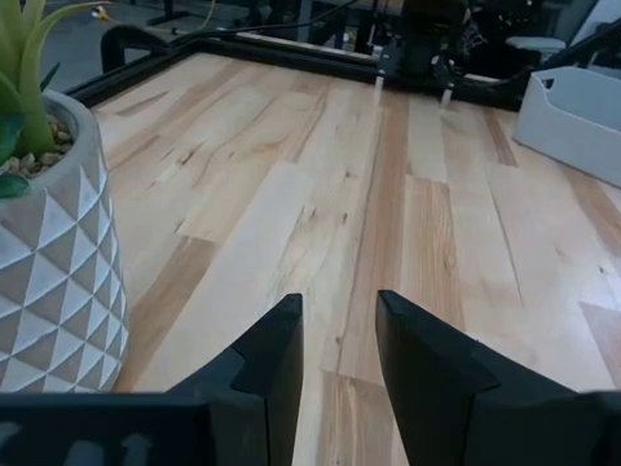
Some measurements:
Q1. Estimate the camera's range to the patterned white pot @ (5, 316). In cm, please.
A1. roughly 13.1 centimetres

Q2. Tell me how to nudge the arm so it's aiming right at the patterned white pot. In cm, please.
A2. left 10.3 centimetres / down 1.3 centimetres

